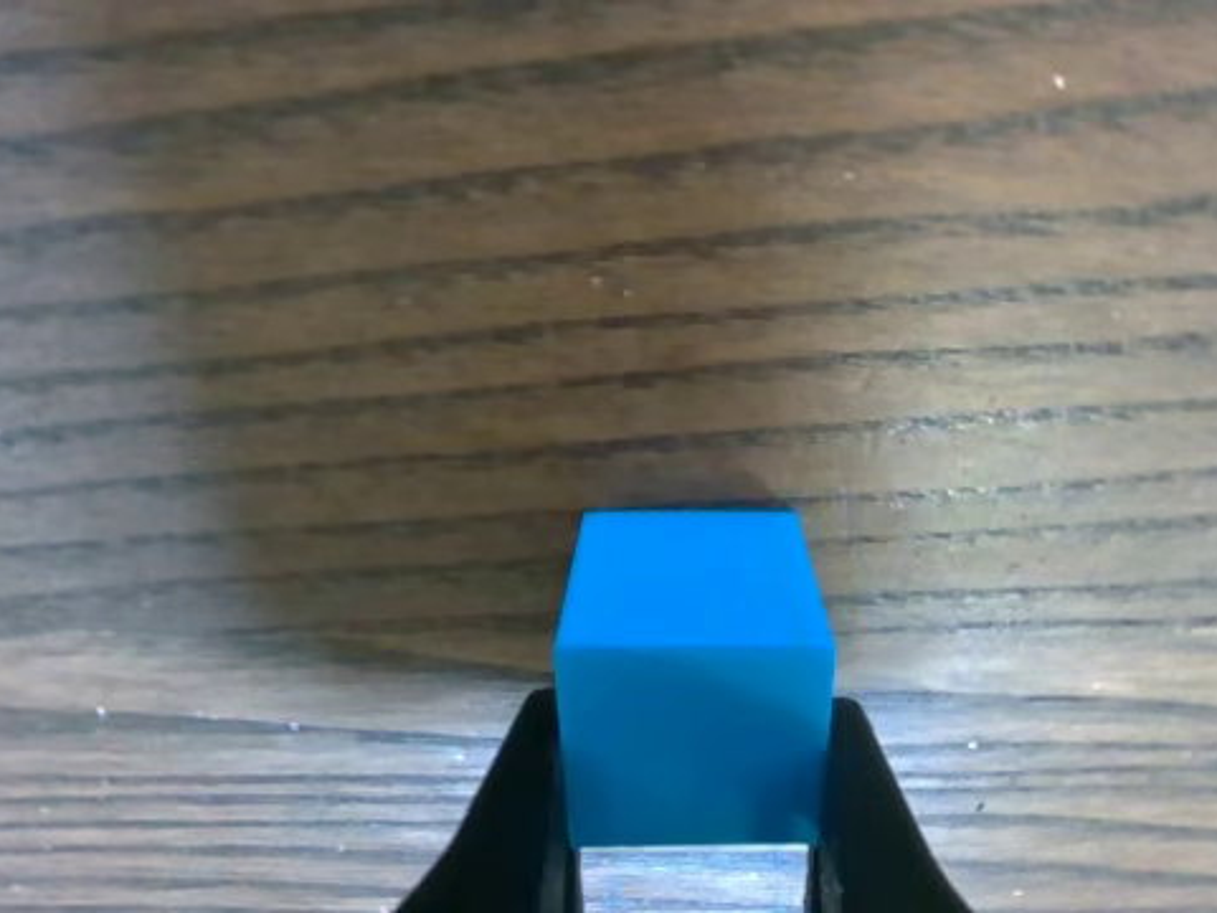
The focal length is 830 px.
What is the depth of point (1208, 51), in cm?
8.4
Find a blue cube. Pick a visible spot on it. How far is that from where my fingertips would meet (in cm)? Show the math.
Where the fingertips would meet: pixel (703, 720), depth ≈ 9.9 cm
Blue cube: pixel (695, 642), depth ≈ 7.4 cm
Ahead = object depth - fingertip depth = 7.4 - 9.9 = -2.5 cm
Right of the fingertips ≈ -0.1 cm
Down from the fingertips ≈ -1.5 cm
Total distance = √(ahead² + right² + down²) = √((-2.5)² + (-0.1)² + (-1.5)²) = 2.9 cm
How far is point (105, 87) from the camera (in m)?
0.081
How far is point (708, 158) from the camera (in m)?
0.085
